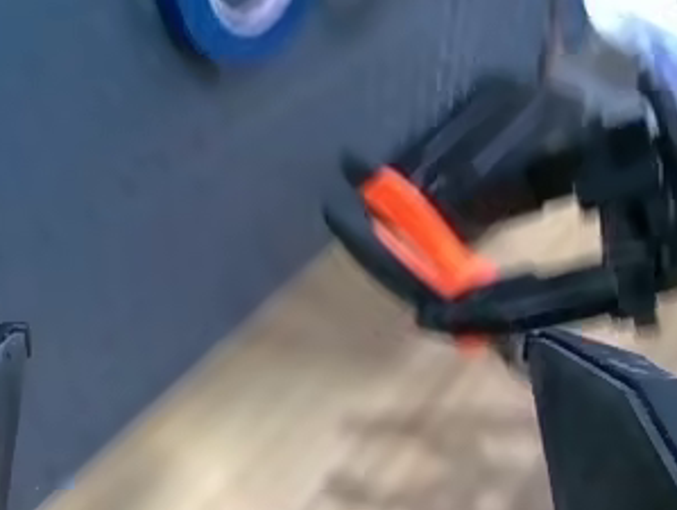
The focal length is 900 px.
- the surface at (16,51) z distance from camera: 31.0 centimeters
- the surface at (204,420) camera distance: 45.3 centimeters
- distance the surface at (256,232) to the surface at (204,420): 10.8 centimeters
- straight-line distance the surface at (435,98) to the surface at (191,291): 27.8 centimeters
